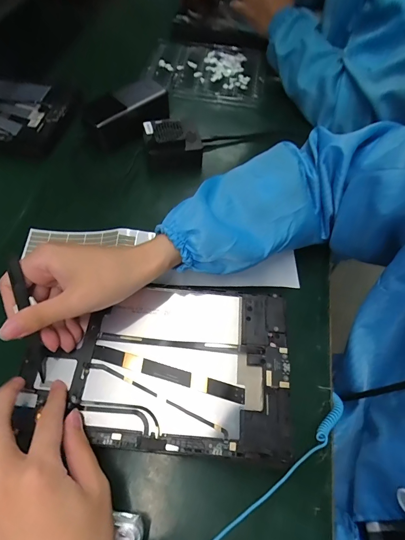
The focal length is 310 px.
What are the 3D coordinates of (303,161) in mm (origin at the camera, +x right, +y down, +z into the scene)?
(109, -117, 339)

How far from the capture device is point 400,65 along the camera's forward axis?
0.393 meters

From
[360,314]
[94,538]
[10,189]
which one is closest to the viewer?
[94,538]

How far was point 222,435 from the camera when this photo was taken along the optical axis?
260 millimetres

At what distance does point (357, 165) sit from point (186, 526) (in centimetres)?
34.0

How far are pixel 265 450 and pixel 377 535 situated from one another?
13.3cm

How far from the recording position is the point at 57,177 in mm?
439

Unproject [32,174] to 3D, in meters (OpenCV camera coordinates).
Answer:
(-0.234, -0.131, 0.432)

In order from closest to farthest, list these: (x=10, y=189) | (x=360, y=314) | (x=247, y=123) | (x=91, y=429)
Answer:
(x=91, y=429), (x=360, y=314), (x=10, y=189), (x=247, y=123)

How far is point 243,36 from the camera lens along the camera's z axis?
2.152 feet

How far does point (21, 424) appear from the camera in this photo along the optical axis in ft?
0.832

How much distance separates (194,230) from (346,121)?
341 millimetres

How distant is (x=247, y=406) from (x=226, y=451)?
0.129 ft

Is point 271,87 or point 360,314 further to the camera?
point 271,87

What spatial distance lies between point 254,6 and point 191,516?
27.63 inches

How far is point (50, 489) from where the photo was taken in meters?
0.191

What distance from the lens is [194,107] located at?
54.7 centimetres

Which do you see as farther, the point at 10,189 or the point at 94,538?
the point at 10,189

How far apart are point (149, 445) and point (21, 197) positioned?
36.0cm

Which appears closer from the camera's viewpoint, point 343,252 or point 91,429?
point 91,429

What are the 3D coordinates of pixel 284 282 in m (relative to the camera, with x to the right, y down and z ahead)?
(0.093, 0.014, 0.358)

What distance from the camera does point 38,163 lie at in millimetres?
434

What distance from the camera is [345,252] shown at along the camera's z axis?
34.4cm
